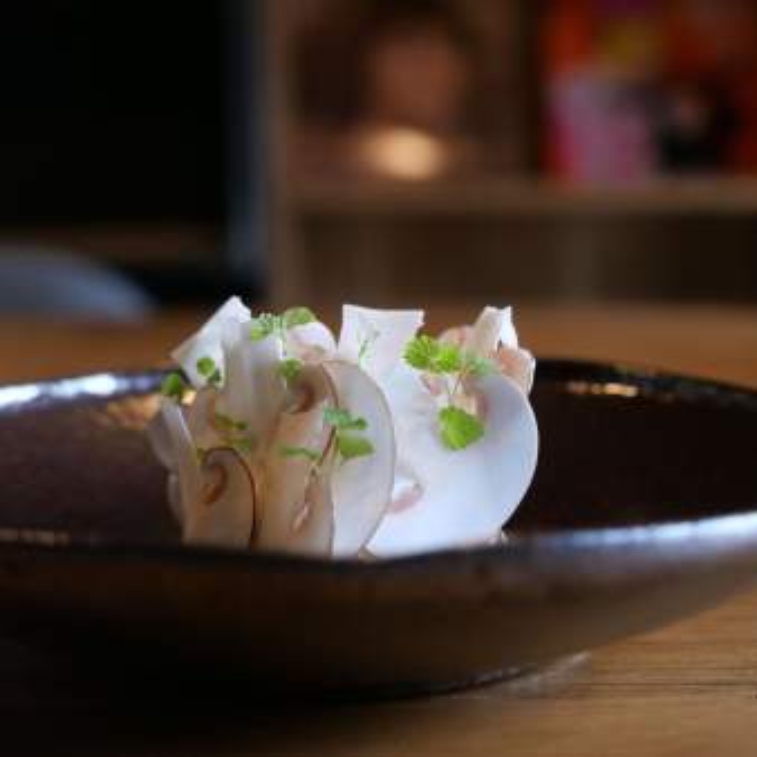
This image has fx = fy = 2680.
How long would the green herb sprig seen at [458, 368] be if I held it up to a ruler? (Unit: inches) No need to be exact.
1 in
For the green herb sprig seen at [458, 368], is its width over 0.3 in? True or false?
true
How far away does the green herb sprig seen at [458, 368] sit from the point where this was shot? (Unit: inches) No need to be exact.
25 in
